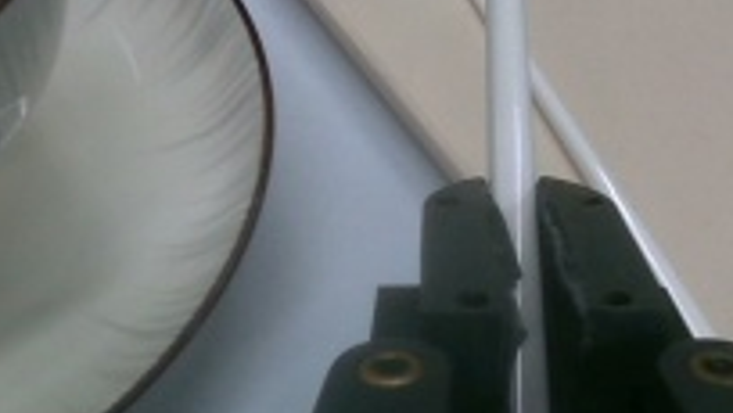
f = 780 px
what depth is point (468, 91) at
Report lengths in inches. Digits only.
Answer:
8.9
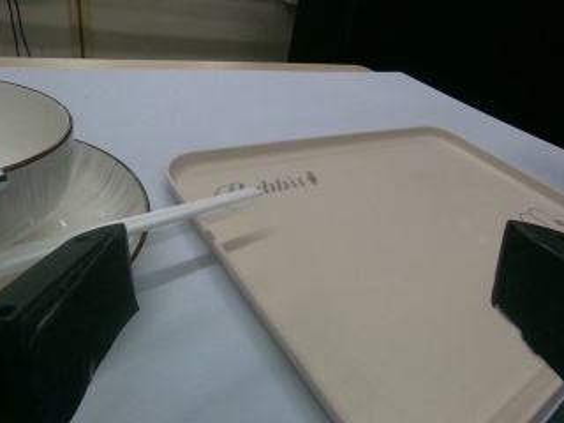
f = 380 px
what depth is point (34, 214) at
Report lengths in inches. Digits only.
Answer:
6.6
